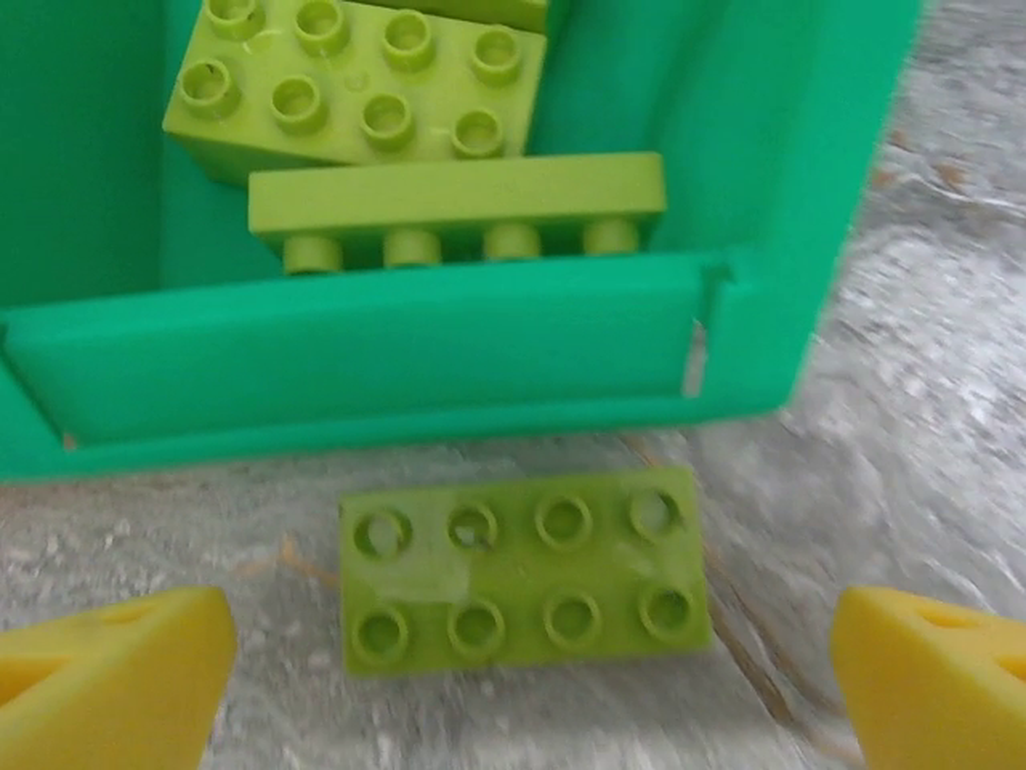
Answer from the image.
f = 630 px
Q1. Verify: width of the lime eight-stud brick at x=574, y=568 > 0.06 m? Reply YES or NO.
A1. NO

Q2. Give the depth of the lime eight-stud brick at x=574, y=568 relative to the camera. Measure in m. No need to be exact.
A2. 0.11 m

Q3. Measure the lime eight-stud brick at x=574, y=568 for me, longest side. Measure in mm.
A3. 63 mm

